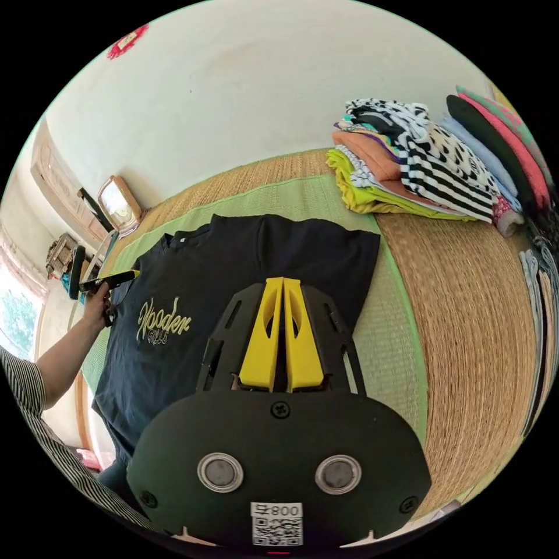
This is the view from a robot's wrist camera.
In this picture, how far from the camera is the spot at pixel (417,209), in millimetres?
Approx. 214 millimetres

How much extra depth does the spot at pixel (144,266) have over the spot at pixel (351,217), in millimetres?
Approx. 134 millimetres

The spot at pixel (184,230) — depth, in millimetres?
Approx. 419 millimetres

Give me the depth of the spot at pixel (218,218). Answer in millimetres.
Approx. 366 millimetres

Check which of the spot at pixel (372,183) and the spot at pixel (163,169) is farther from the camera.
The spot at pixel (163,169)

How far do you reckon the spot at pixel (351,217) is from the spot at pixel (218,218), in millimetres?
Approx. 302 millimetres

how far apart the spot at pixel (144,266) and the spot at pixel (184,230)
Answer in millimetres.
Approx. 177 millimetres

